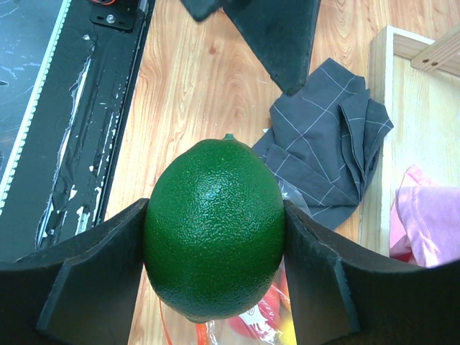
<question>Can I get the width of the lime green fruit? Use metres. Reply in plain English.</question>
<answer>That'd be about 0.06 m.</answer>
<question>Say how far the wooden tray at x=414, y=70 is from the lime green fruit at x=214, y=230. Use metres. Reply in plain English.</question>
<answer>I'd say 0.66 m.</answer>
